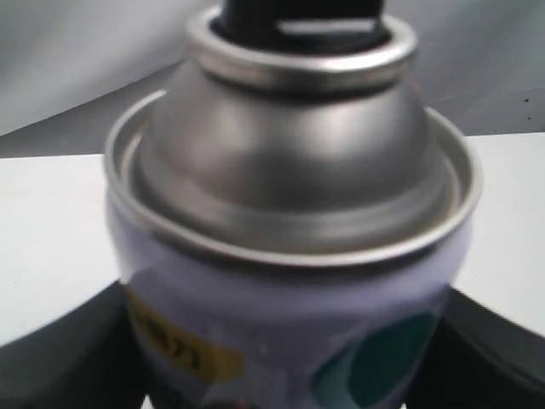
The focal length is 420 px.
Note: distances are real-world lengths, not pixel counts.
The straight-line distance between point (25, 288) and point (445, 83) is twenty-four inches.
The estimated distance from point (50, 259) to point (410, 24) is twenty-one inches.
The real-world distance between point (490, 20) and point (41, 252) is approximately twenty-four inches.
